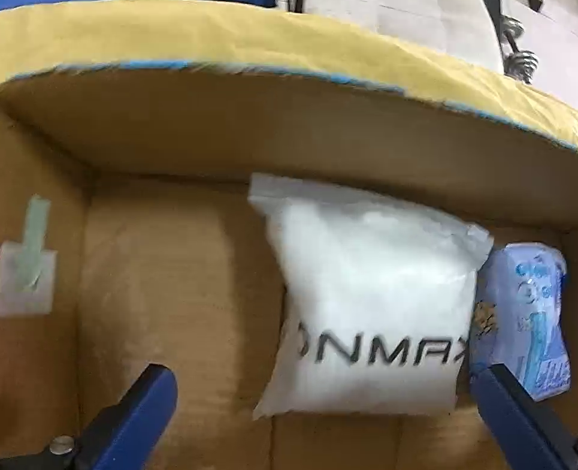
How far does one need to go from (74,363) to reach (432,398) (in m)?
0.201

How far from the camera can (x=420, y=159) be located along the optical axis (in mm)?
150

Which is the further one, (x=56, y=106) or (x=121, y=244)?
(x=121, y=244)

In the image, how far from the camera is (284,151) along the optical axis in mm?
161

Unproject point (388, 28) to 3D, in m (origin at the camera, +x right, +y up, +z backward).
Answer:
(0.174, 0.386, -0.586)

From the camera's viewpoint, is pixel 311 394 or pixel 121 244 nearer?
pixel 311 394

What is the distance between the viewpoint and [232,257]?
20.2 cm

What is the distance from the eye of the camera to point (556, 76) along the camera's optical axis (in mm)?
1131

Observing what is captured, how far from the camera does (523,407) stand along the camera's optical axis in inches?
3.63

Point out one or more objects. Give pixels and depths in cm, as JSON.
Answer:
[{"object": "white pouch", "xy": [369, 294], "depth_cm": 15.8}]

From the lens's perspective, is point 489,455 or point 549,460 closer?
point 549,460

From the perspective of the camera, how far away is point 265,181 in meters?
0.176

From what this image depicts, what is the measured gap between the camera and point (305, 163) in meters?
0.170

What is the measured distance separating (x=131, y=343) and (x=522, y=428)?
7.67 inches

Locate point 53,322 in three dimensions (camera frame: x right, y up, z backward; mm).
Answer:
(-125, -43, -160)

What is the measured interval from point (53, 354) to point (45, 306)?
27 millimetres

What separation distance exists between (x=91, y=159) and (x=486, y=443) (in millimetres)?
312

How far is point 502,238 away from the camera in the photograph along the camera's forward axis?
0.692 ft
